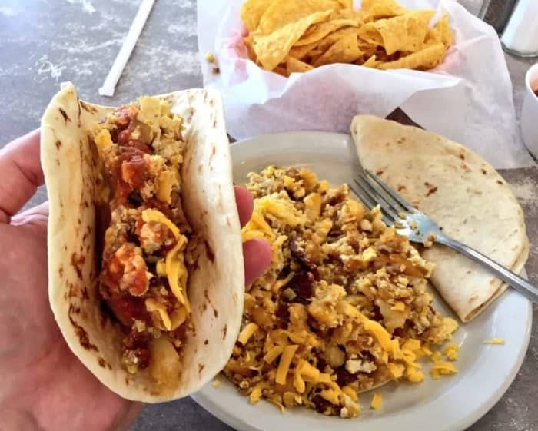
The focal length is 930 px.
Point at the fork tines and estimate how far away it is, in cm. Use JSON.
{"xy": [380, 197], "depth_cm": 60.7}
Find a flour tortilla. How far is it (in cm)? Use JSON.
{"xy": [81, 243], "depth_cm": 44.9}
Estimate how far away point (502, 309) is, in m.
0.53
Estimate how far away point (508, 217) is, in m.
0.58
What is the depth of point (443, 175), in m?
0.61
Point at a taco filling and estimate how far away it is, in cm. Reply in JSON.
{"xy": [144, 235], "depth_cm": 44.5}
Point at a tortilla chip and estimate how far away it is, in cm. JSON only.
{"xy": [282, 40], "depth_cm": 65.2}
